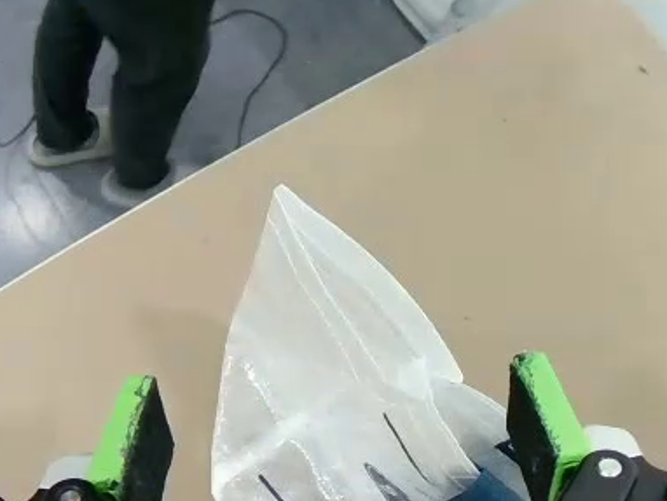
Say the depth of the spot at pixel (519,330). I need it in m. 0.482 m
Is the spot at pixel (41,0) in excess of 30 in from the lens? yep
